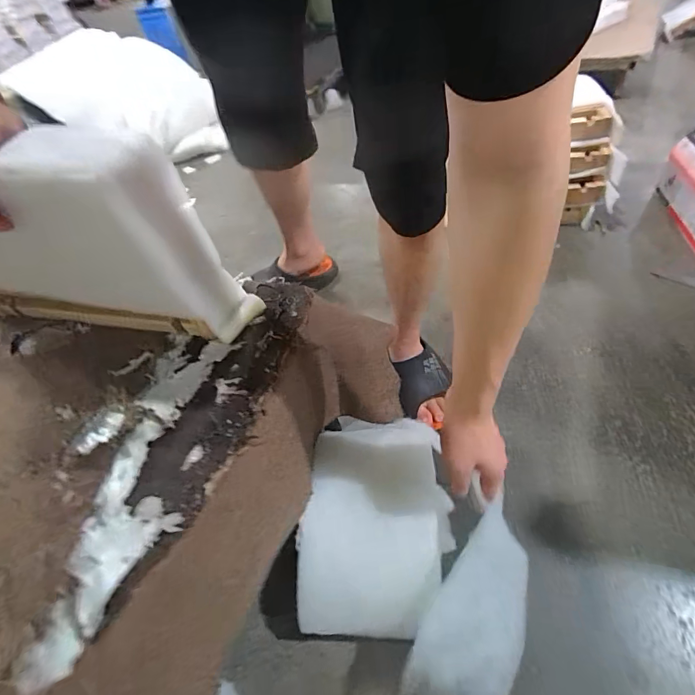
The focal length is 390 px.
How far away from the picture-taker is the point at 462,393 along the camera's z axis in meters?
0.364

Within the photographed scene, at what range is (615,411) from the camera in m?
0.675

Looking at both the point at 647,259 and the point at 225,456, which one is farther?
the point at 647,259

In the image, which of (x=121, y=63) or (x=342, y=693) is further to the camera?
(x=121, y=63)

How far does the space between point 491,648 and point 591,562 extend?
0.201m

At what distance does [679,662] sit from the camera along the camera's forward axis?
18.48 inches

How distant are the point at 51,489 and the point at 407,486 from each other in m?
0.383

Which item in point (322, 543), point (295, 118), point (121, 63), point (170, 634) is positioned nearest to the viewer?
point (170, 634)

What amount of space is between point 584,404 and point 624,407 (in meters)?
0.063

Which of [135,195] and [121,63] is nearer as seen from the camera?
[135,195]

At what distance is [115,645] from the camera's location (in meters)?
0.273

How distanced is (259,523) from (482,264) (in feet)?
1.047

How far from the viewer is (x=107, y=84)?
1.549 meters

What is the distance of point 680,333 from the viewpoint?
29.48 inches

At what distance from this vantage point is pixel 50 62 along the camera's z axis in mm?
1454

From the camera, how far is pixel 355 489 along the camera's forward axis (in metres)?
0.525

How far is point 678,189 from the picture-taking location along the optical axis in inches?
36.91

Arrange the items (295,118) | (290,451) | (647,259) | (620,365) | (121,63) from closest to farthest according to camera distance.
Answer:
1. (290,451)
2. (295,118)
3. (620,365)
4. (647,259)
5. (121,63)

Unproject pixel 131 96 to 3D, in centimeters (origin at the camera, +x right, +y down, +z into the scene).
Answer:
(-87.5, -102.3, 158.6)

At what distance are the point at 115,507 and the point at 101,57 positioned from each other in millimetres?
1928

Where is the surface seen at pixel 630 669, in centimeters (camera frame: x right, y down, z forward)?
(35.3, 39.9, 47.7)

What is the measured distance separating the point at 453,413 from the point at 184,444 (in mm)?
259

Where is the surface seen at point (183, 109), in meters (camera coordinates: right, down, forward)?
(-0.695, -1.014, 1.656)
